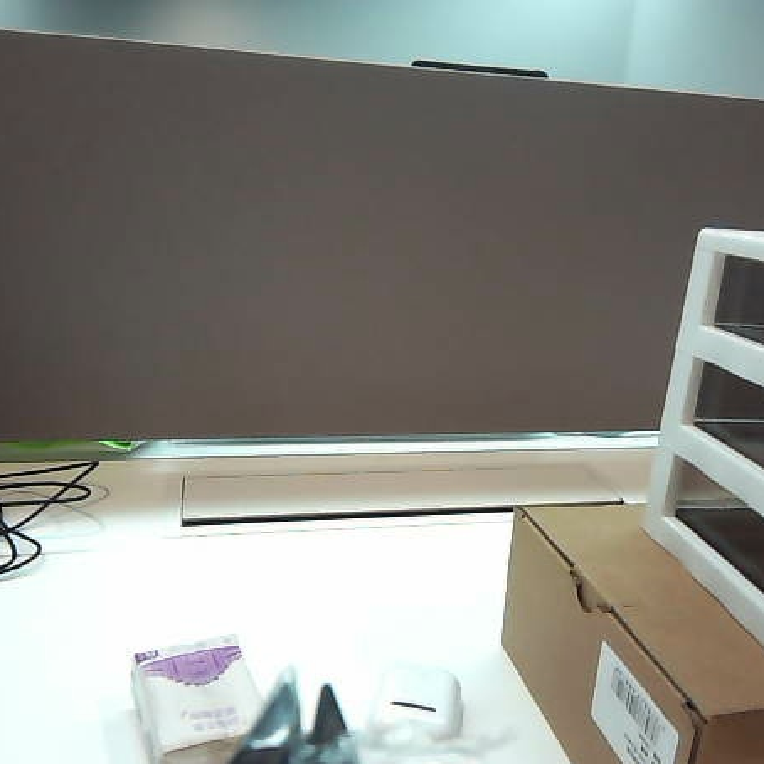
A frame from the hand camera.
Query: Forward gap along the tool axis between gripper tips and the tissue pack at (192, 709)? A rough figure will do.
Result: 17cm in the pointing direction.
Query: how much left or right till im lined up with the tissue pack at (192, 709)
A rough figure will do.
Result: About 8cm to the left.
